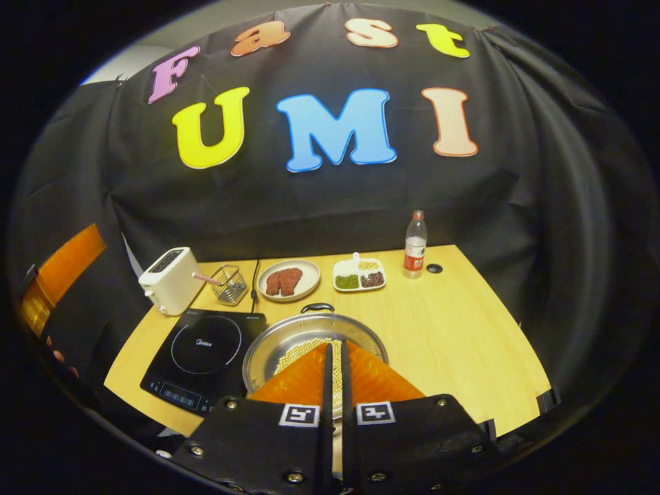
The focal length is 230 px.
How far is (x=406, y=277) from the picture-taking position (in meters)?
0.653

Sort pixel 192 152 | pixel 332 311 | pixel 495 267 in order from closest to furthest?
pixel 332 311 < pixel 192 152 < pixel 495 267

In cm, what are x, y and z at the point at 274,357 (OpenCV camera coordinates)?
(-11.8, 26.2, 40.2)

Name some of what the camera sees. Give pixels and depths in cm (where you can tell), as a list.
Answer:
- white toaster (170, 280): 52.7 cm
- counter (463, 337): 41.1 cm
- small wire basket (228, 283)
- pot (311, 344)
- induction cooktop (204, 347): 40.1 cm
- plastic bottle (414, 244): 59.2 cm

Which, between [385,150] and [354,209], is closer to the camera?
[385,150]

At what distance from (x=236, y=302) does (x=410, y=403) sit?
637 millimetres

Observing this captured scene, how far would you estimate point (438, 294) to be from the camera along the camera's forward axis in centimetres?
56.2

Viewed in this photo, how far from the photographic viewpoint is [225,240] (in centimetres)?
79.6

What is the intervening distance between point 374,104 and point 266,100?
34.3cm

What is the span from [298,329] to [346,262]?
0.358 m

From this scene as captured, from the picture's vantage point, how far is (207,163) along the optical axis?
2.067 ft

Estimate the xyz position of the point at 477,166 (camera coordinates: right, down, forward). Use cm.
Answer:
(51.6, -32.7, 59.7)

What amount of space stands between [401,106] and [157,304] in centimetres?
104.5

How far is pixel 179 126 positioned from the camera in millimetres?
542

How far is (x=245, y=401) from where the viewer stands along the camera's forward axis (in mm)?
64

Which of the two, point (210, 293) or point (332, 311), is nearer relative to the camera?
point (332, 311)

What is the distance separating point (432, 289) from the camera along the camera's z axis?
587mm

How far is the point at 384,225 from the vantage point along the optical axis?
745 millimetres
